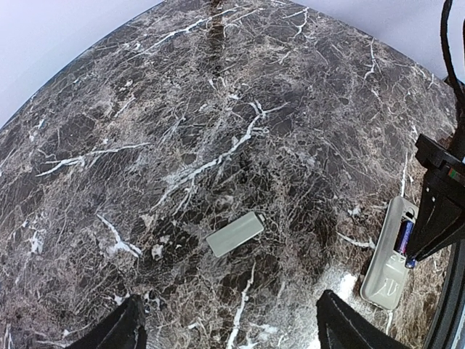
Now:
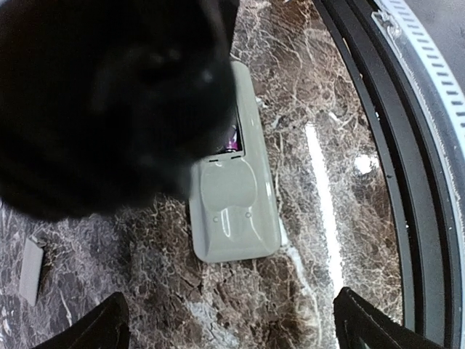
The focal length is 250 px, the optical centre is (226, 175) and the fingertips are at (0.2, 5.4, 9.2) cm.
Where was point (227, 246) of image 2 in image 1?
[381, 297]
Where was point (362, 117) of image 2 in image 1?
[444, 272]
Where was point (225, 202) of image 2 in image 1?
[392, 276]
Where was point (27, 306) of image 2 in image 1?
[207, 253]
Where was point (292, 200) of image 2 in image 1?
[403, 291]
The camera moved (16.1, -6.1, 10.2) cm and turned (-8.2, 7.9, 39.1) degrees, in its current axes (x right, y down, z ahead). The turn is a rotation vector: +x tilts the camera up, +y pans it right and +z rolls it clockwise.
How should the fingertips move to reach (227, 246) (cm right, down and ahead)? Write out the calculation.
Match in image 1: (381, 297)
Lens distortion: too large to triangulate
Depth ≈ 12.7 cm
Right of the camera = (x − centre x) × depth ÷ focal length = (227 − 226) × 12.7 ÷ 250 = 0.1 cm
Down from the camera = (y − centre y) × depth ÷ focal length = (246 − 175) × 12.7 ÷ 250 = 3.6 cm
From the fingertips = (right, down, depth) − fingertips = (0.1, 3.6, 12.7) − (0.2, 5.4, 9.2) = (-0.1, -1.8, 3.5) cm
Would closing now pinch that exact spot? no
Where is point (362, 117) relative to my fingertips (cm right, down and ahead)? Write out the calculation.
Match in image 1: (444, 272)
Lens distortion: too large to triangulate
Depth ≈ 16.1 cm
Right of the camera ≈ 10.0 cm
Down from the camera ≈ -4.3 cm
From the fingertips = (right, down, depth) − fingertips = (10.0, -4.3, 16.1) − (0.2, 5.4, 9.2) = (9.8, -9.7, 6.9) cm
Would closing now pinch that exact spot? no
